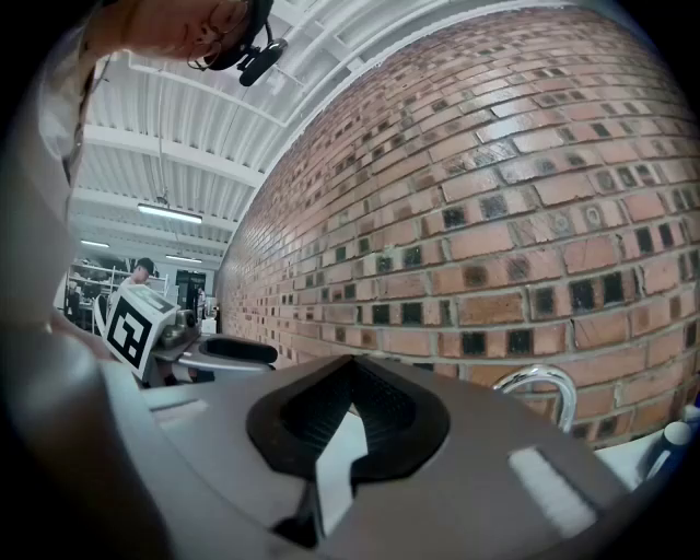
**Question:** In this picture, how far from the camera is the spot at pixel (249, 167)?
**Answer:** 1825 mm

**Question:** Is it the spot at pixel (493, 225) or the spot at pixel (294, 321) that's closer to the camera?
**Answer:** the spot at pixel (493, 225)

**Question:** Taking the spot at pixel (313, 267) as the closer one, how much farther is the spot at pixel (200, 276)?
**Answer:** 2985 mm

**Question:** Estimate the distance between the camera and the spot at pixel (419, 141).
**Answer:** 351 mm

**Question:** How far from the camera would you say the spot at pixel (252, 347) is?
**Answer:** 213 mm

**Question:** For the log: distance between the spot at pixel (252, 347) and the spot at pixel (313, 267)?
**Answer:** 414 mm

